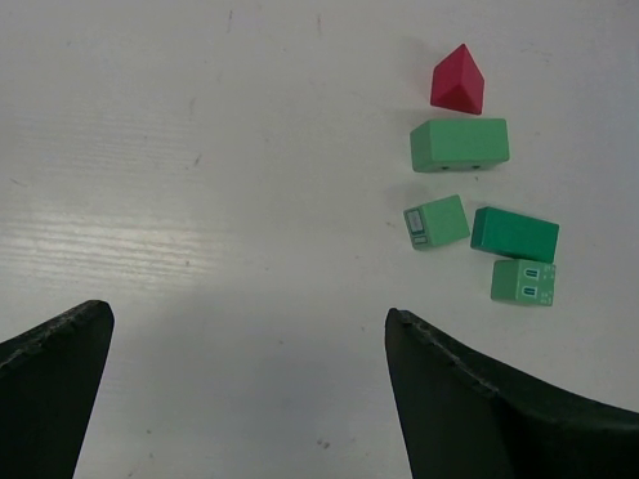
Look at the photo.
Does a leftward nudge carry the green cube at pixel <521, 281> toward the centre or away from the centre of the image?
toward the centre
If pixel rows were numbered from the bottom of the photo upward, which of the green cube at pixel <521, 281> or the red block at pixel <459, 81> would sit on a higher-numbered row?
the red block
